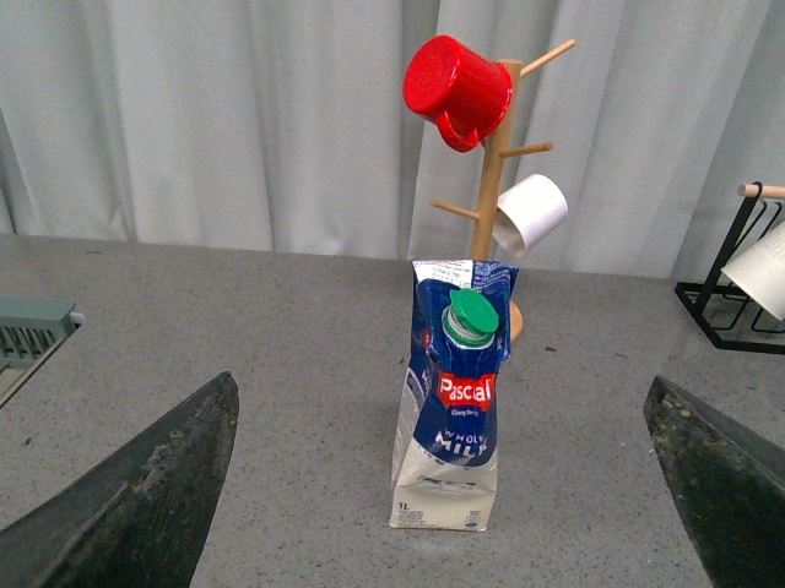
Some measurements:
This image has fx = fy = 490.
Between the wooden mug tree and the red cup located at [459, 91], the object the gripper's fingertips would have to travel a shorter distance to reach is the red cup.
On the horizontal axis of the image, the small white cup located at [532, 207] is positioned relative to the gripper on the right.
The small white cup located at [532, 207] is the target; the vertical direction the red cup located at [459, 91] needs to travel in the image is down.
